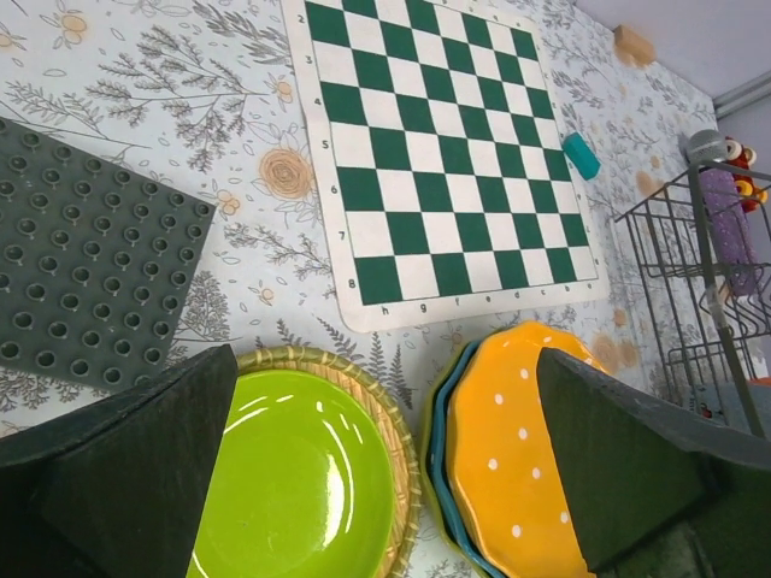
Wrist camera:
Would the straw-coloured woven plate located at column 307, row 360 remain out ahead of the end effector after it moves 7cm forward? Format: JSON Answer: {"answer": true}
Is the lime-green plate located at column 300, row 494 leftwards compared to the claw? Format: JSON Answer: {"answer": true}
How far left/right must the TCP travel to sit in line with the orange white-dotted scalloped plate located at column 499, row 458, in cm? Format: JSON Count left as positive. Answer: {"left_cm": -7.9}
